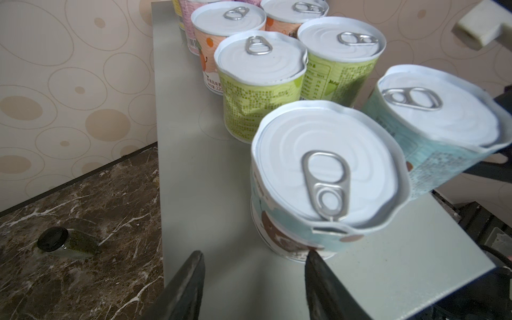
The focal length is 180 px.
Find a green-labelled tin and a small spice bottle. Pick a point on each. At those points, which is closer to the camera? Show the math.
Green-labelled tin: pixel (260, 59), depth ≈ 14.0 cm
Small spice bottle: pixel (61, 241), depth ≈ 35.4 cm
Comparison: 14.0 < 35.4
Answer: green-labelled tin
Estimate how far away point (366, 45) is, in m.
0.154
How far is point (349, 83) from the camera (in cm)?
15.4
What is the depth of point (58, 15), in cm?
34.4
